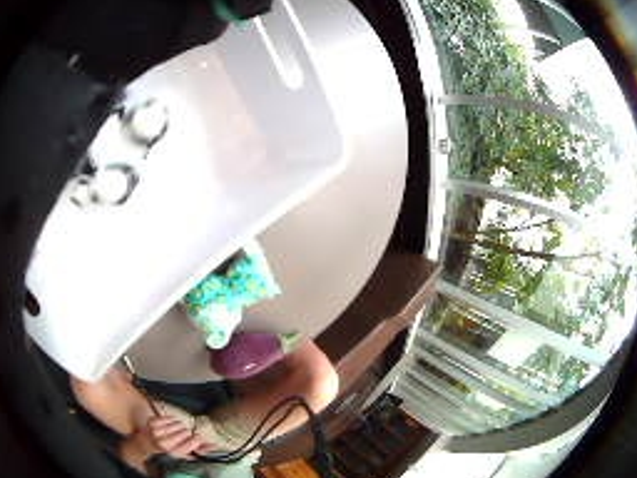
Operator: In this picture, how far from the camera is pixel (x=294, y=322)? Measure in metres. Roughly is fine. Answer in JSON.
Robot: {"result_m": 0.43}
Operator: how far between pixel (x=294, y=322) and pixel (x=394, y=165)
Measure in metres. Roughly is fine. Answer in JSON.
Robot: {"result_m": 0.48}
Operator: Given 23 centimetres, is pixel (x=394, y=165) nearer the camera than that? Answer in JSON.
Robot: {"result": false}
